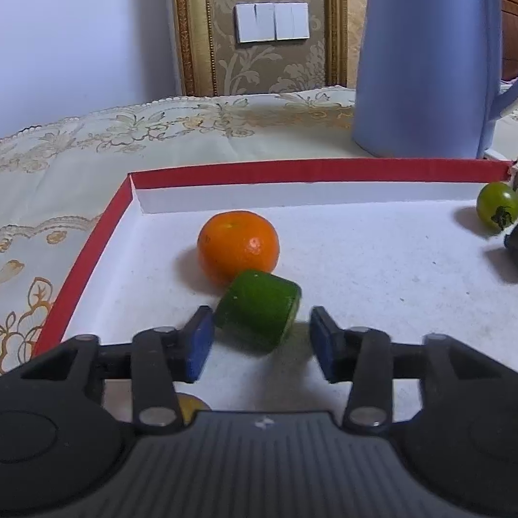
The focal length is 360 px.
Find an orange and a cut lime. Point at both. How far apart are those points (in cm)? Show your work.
Orange: pixel (238, 246), depth: about 18.0 cm
Cut lime: pixel (258, 309), depth: about 15.0 cm
Gap in the image plane: about 2.7 cm
Depth gap = 18.0 - 15.0 = 3.0 cm
Total distance = sqrt(gap in the image plane^2 + depth gap^2) = sqrt(2.7^2 + 3.0^2) = 4.0 cm
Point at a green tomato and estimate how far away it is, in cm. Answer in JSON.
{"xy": [497, 204], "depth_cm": 21.1}
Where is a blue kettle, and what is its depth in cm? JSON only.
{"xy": [432, 43], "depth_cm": 24.9}
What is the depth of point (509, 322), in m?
0.163
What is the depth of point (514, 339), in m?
0.153
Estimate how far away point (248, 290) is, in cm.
15.4
